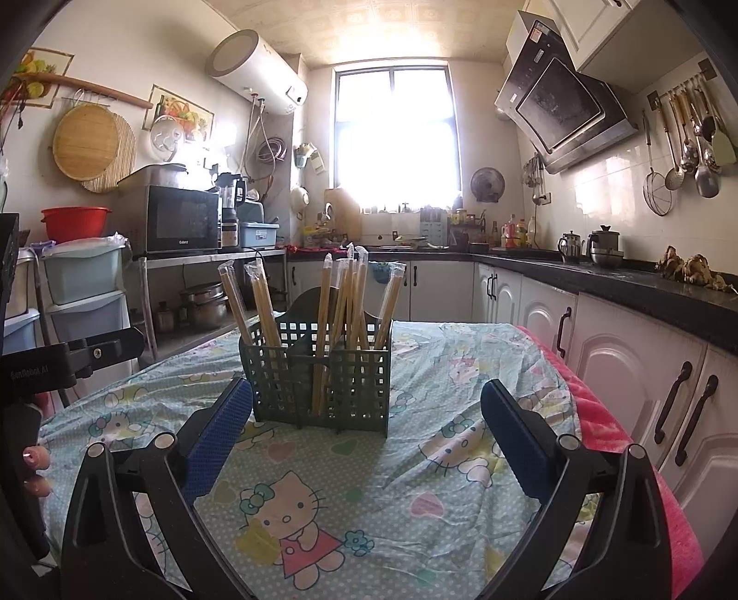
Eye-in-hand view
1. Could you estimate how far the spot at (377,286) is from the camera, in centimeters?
Looks like 181.9 centimeters.
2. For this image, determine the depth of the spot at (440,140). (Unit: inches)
Roughly 85.1 inches.
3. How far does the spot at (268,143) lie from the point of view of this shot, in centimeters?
Looks like 189.1 centimeters.
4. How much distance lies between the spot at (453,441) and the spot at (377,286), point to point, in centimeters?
Estimated: 156.6 centimeters.
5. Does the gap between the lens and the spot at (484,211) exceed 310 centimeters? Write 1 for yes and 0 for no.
0
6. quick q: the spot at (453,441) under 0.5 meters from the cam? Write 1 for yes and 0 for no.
1
